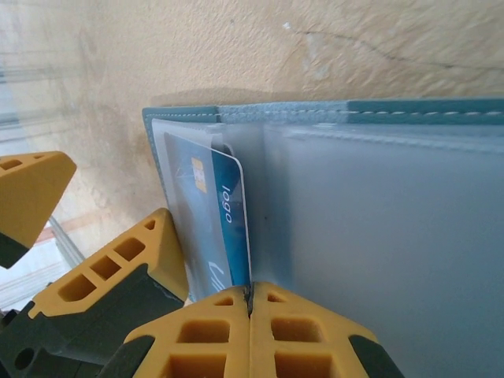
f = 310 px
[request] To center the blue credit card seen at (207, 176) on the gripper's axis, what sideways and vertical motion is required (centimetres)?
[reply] 1.5 left / 3.1 up
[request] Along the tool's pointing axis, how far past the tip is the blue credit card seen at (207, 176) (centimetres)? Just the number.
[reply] 2.1
